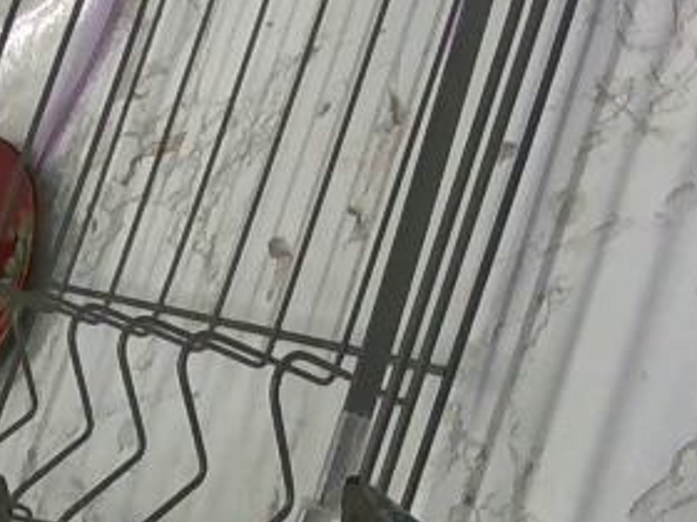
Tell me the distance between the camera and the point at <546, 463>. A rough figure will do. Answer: 31 centimeters
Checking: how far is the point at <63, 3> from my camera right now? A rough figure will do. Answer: 50 centimeters
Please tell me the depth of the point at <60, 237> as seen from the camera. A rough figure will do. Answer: 46 centimeters
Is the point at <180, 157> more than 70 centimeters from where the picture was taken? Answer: No
